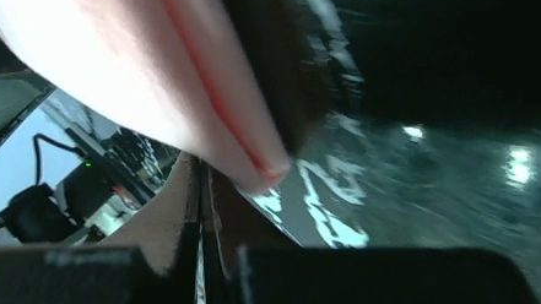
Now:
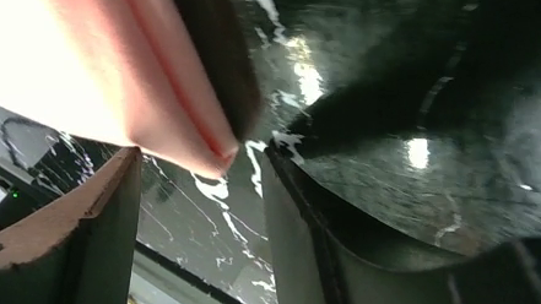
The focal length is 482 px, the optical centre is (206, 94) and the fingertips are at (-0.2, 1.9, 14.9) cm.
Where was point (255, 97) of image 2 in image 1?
[308, 115]
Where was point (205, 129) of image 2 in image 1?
[247, 142]
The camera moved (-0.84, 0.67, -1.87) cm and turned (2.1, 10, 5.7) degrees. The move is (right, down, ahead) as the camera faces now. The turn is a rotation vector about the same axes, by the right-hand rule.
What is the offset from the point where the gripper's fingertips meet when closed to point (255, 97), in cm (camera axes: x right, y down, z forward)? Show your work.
Match in image 1: (308, 115)
Lens distortion: small
Corrected for the turn = (308, 115) rotated by (-2.1, -10, -5.7) degrees = (225, 126)
Shift in x = 225 - 255 = -30 px
Pixels from centre = 225 - 206 = 19 px
Depth = (focal length * move right - pixels from centre * move ahead) / shift = (482 * (-0.84) - 19 * (-1.87)) / (-30) = (-404.88 - (-35.53)) / (-30) = -369.35 / (-30) = 12.3 cm
Right of the camera = (x - centre x) * depth / focal length = (255 - 206) * 12.3 / 482 = 1.3 cm
Down from the camera = (y - centre y) * depth / focal length = (97 - 94) * 12.3 / 482 = 0.1 cm
Offset = (right, down, depth) - fingertips = (1.3, 0.1, 12.3) - (-0.2, 1.9, 14.9) = (1.5, -1.8, -2.6) cm
If I closed now, would that point be between the fingertips? no
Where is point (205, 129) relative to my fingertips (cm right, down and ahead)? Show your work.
Match in image 1: (247, 142)
Lens distortion: small
Corrected for the turn = (247, 142) rotated by (-2.1, -10, -5.7) degrees = (168, 160)
Shift in x = 168 - 205 = -37 px
Pixels from centre = 168 - 206 = -38 px
Depth = (focal length * move right - pixels from centre * move ahead) / shift = (482 * (-0.84) - (-38) * (-1.87)) / (-37) = (-404.88 - 71.06) / (-37) = -475.94 / (-37) = 12.9 cm
Right of the camera = (x - centre x) * depth / focal length = (205 - 206) * 12.9 / 482 = 0.0 cm
Down from the camera = (y - centre y) * depth / focal length = (129 - 94) * 12.9 / 482 = 0.9 cm
Offset = (right, down, depth) - fingertips = (0.0, 0.9, 12.9) - (-0.2, 1.9, 14.9) = (0.2, -1.0, -2.0) cm
If I closed now, would that point be between the fingertips? no
